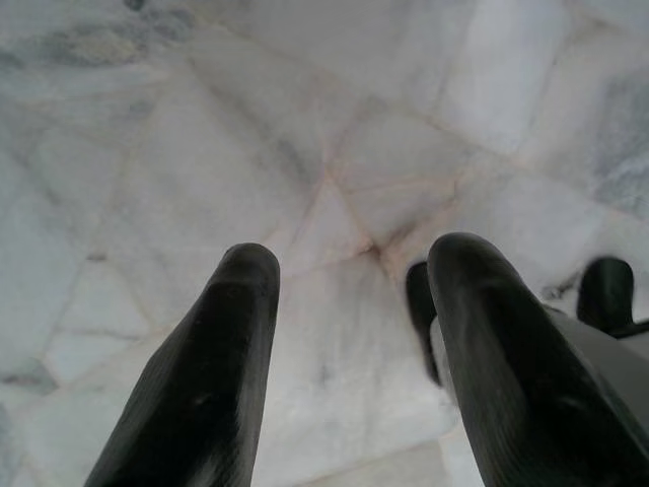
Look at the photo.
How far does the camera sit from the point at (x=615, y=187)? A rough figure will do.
63 centimeters
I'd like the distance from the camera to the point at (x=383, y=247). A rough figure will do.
65 centimeters
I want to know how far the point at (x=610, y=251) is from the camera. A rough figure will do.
63 centimeters
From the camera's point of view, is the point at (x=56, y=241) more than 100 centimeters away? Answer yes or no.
no
